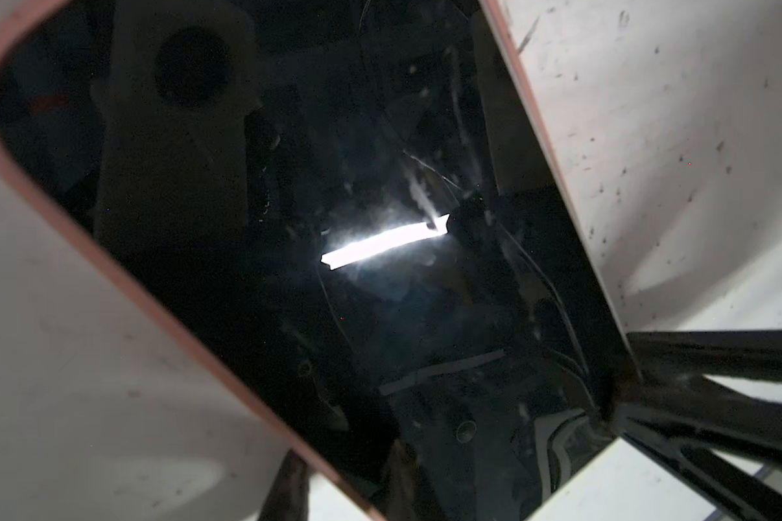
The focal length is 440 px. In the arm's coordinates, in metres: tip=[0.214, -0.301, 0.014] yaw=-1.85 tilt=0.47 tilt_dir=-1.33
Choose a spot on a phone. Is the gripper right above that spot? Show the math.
Phone: pixel (329, 4)
Spot straight below the gripper: (342, 468)
Gap right in the picture ≈ -0.003 m
Gap up in the picture ≈ 0.086 m
Picture right, in the arm's axes = (cos(yaw), sin(yaw)) = (cos(-1.85), sin(-1.85)) = (-0.276, -0.961)
Picture up, in the arm's axes = (-sin(yaw), cos(yaw)) = (0.961, -0.276)
Move = gap right × picture right + gap up × picture up = -0.003 × (-0.276, -0.961) + 0.086 × (0.961, -0.276) = (0.083, -0.021) m
Target = tip + move = (0.214, -0.301) + (0.083, -0.021) = (0.297, -0.322) m
Length of the move = √(0.083² + (-0.021)²) = 0.086 m
Lined up (within 0.02 m)? 0.086 ≥ 0.02, so no
